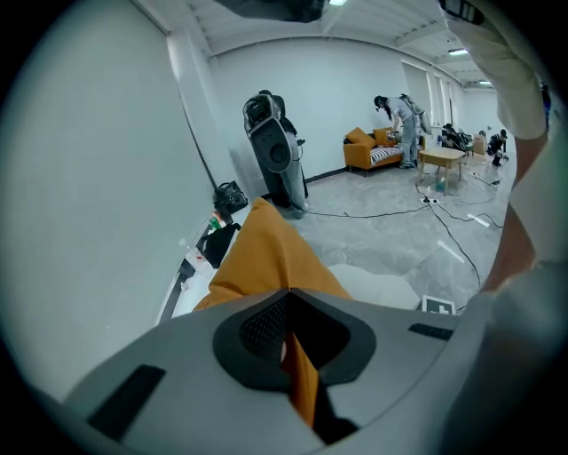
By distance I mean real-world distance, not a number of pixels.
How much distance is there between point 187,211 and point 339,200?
1593 millimetres

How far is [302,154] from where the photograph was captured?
2.19 m

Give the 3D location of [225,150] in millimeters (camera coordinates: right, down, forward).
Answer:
(-585, -714, 1148)

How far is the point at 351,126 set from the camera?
2.04 metres

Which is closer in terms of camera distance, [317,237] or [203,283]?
[203,283]

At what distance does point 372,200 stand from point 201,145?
193.1 centimetres

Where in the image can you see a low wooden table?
(442,160)

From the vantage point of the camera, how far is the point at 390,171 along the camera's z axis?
1.93 m

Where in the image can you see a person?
(404, 120)

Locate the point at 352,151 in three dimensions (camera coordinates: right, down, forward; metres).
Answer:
(1.174, -1.274, 2.052)

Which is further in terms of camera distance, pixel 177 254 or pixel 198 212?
pixel 198 212

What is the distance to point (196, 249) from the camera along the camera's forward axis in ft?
1.77

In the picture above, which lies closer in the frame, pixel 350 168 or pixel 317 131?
pixel 317 131

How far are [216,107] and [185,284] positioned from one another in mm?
1817

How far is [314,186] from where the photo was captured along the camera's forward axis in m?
2.26

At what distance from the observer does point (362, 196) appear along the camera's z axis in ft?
5.03

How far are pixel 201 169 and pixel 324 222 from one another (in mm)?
1291

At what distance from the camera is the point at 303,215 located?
1541mm

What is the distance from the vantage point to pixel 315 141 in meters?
2.12
